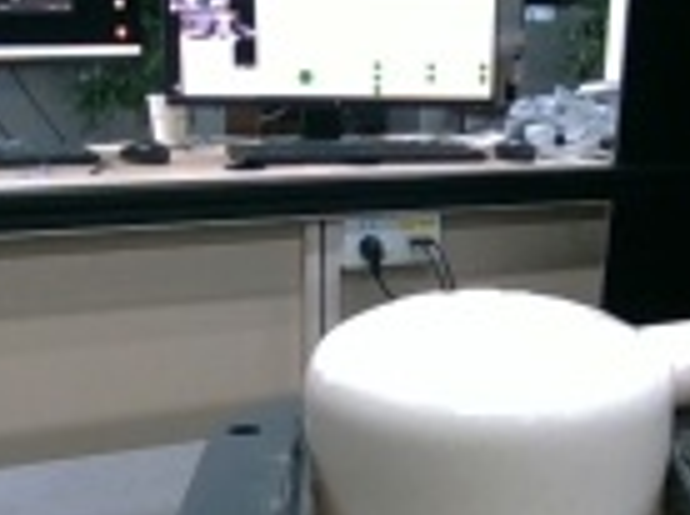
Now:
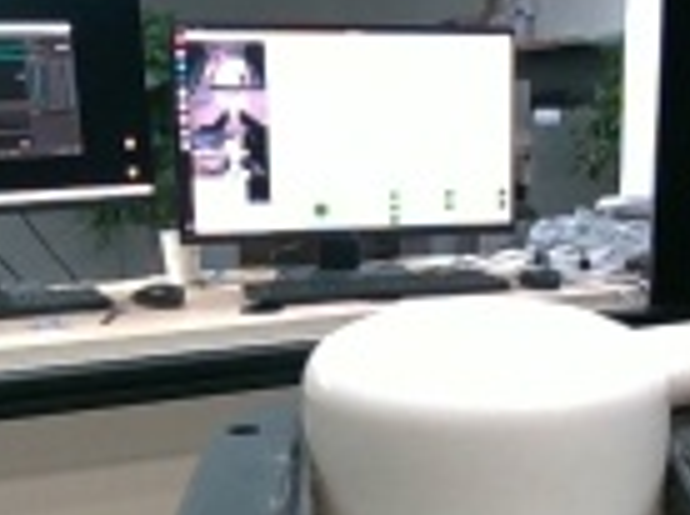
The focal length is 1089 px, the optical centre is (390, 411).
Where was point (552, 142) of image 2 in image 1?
[544, 41]
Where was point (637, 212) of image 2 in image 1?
[612, 92]
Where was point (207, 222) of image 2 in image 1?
[194, 84]
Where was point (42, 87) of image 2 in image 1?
out of view
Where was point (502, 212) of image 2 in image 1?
[482, 87]
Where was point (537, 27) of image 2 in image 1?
out of view
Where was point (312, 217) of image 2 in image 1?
[297, 83]
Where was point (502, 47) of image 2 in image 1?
out of view
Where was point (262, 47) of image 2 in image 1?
out of view
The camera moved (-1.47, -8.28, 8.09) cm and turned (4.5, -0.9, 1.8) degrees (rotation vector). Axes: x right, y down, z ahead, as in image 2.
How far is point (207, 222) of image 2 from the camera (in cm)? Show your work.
In image 1: (194, 84)
Lens distortion: small
Without the rotation = (194, 84) rotated by (-4.5, 0.9, -1.8) degrees = (207, 182)
Shift in y = 182 - 222 = -40 px
Pixels from centre = 182 - 411 = -229 px
Depth = (focal length * move down - pixels from centre * move ahead) / shift = (1089 * (-8.28) - (-229) * 8.09) / (-40) = (-9016.92 - (-1852.61)) / (-40) = -7164.31 / (-40) = 179.1 cm
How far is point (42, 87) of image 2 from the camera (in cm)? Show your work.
In image 1: out of view, so can't triangulate
Estimated depth ~ 170.2 cm
